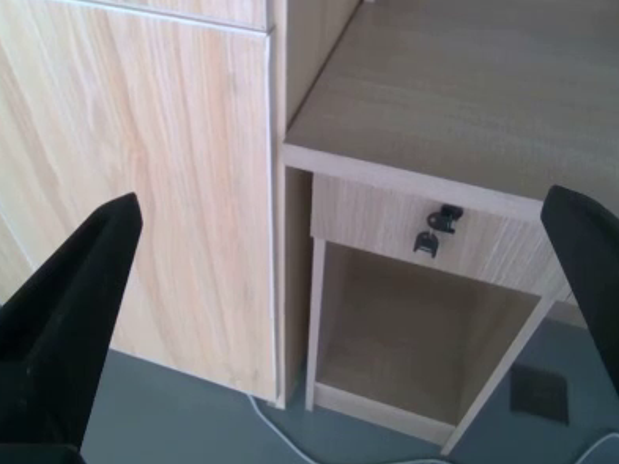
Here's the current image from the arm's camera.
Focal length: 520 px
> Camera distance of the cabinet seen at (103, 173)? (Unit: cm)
~60.8 cm
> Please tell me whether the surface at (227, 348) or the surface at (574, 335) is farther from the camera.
The surface at (574, 335)
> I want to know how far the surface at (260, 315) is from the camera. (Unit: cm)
~74.0 cm
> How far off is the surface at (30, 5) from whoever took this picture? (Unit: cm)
~46.4 cm
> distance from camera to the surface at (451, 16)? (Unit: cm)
~67.0 cm
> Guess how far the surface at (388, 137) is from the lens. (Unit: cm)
~51.1 cm
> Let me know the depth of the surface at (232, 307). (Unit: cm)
~74.3 cm
